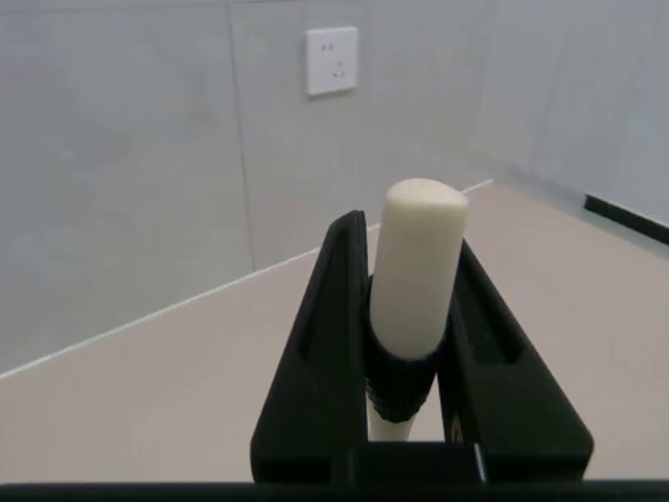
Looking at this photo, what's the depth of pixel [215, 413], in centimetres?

Approximately 47.7 cm.

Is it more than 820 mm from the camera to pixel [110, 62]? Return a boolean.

False

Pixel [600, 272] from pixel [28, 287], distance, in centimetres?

About 78.2 cm, straight-line.

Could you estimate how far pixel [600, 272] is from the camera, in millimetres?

Estimated at 706 mm.

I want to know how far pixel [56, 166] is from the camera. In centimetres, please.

It's 45.3 cm away.

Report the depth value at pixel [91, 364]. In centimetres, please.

That's 53.1 cm.

